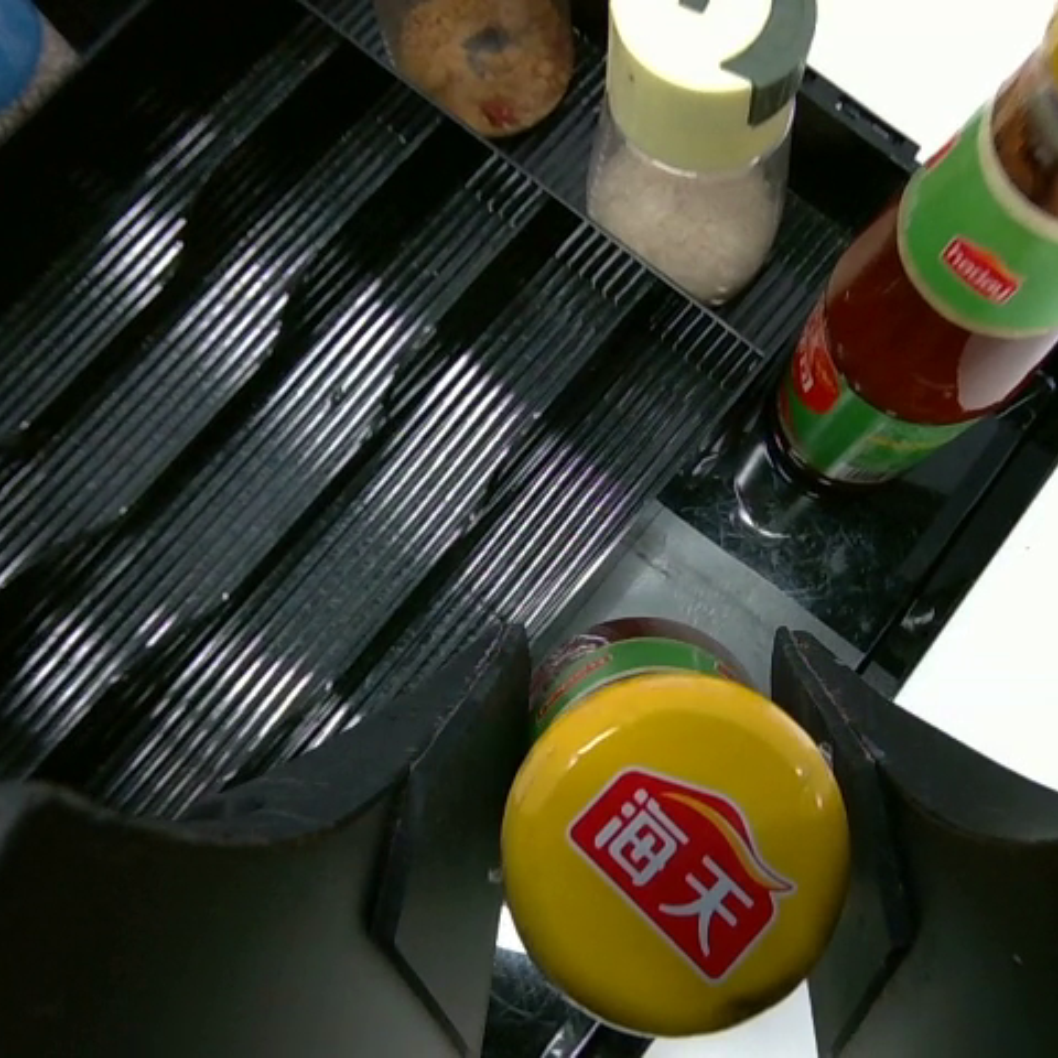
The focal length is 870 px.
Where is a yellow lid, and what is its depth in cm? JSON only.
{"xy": [673, 838], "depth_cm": 7.8}
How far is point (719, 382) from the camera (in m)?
0.279
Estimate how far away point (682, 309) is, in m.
0.257
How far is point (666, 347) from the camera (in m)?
0.278
